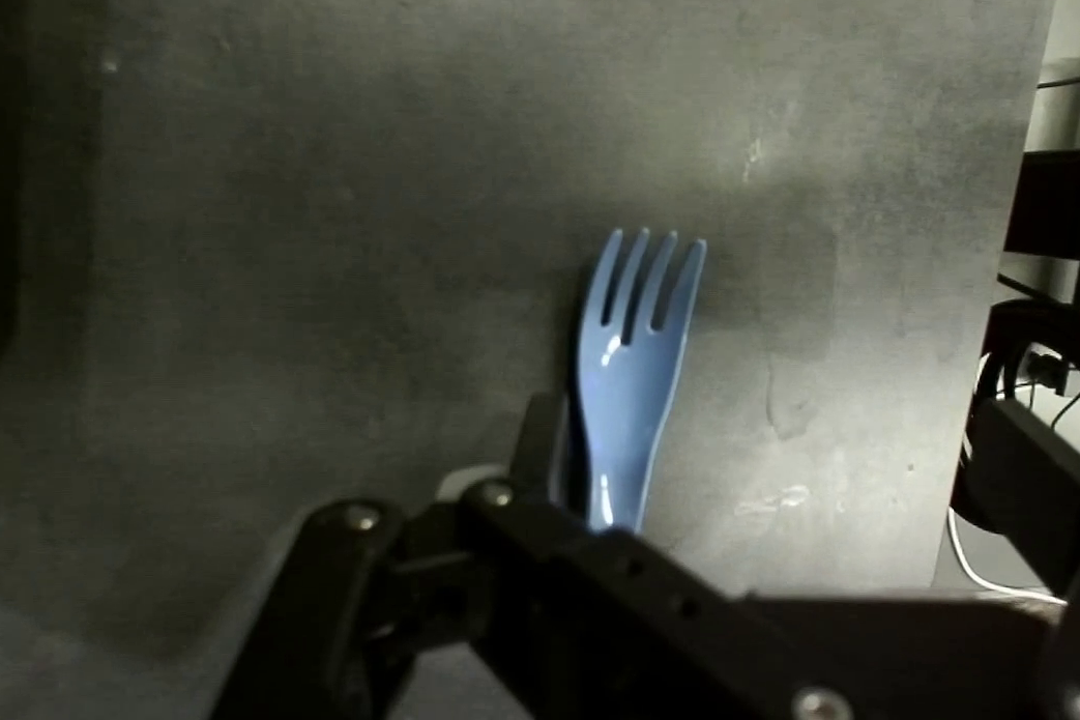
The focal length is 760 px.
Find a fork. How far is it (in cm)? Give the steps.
Location: (629, 377)
Endpoints: (575, 368), (674, 390)
Apparent size = √((674 − 575)² + (390 − 368)²) = 101 px
True size ≈ 2.6 cm
Distance from the camera = focal length × true size / apparent size = 760 × 2.6 / 101 = 19.6 cm
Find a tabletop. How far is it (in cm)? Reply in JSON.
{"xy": [334, 182], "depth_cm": 16.1}
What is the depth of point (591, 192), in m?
0.179
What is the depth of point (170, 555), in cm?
16.5
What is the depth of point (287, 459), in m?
0.168
